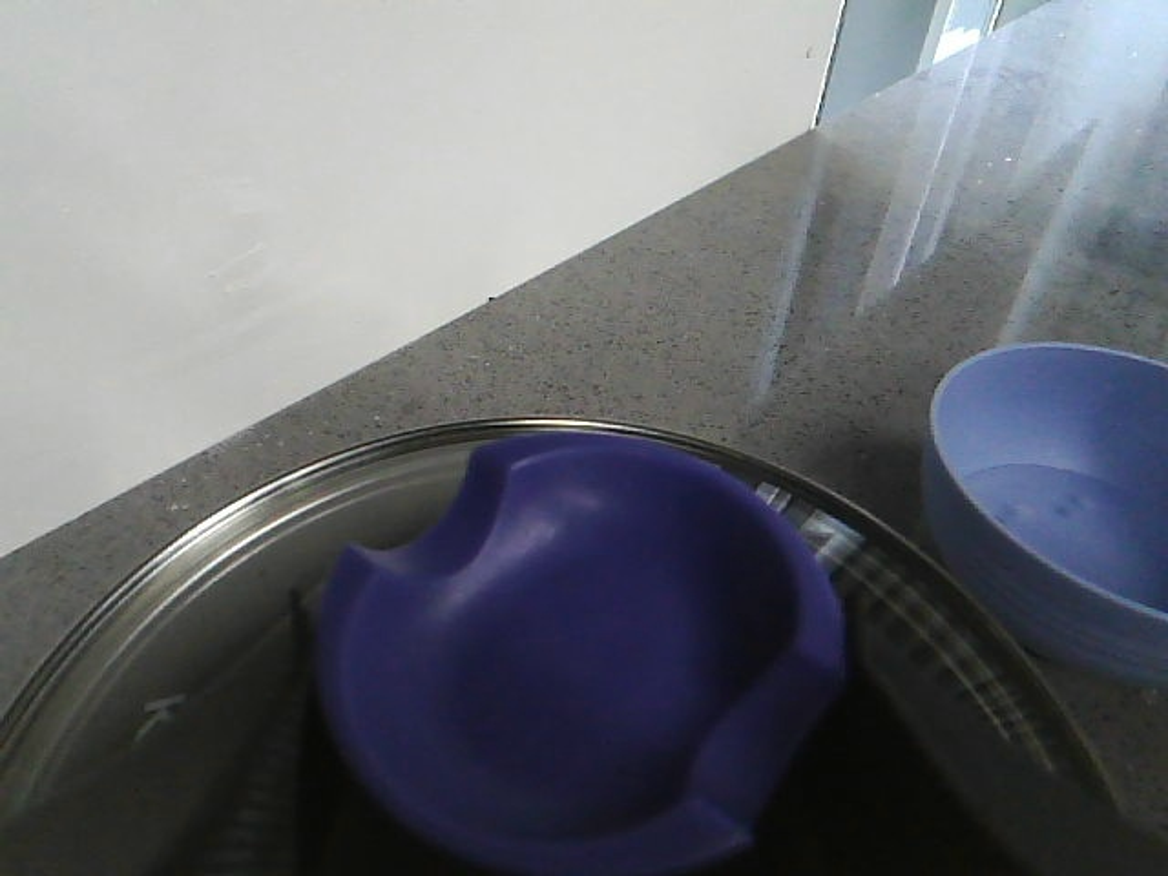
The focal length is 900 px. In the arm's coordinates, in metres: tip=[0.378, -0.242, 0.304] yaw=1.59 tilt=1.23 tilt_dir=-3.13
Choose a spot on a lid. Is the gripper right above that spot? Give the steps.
Lid: pixel (185, 604)
Where the gripper would land: (581, 657)
Gap right in the picture ≈ -0.071 m
Gap up in the picture ≈ 0.036 m
Picture right, in the arm's axes = (cos(yaw), sin(yaw)) = (cos(1.59), sin(1.59)) = (-0.019, 1.000)
Picture up, in the arm's axes = (-sin(yaw), cos(yaw)) = (-1.000, -0.019)
Move = gap right × picture right + gap up × picture up = -0.071 × (-0.019, 1.000) + 0.036 × (-1.000, -0.019) = (-0.035, -0.072) m
Target = tip + move = (0.378, -0.242) + (-0.035, -0.072) = (0.343, -0.314) m
Length of the move = √((-0.035)² + (-0.072)²) = 0.080 m
Lined up (within 0.02 m)? 0.080 ≥ 0.02, so no
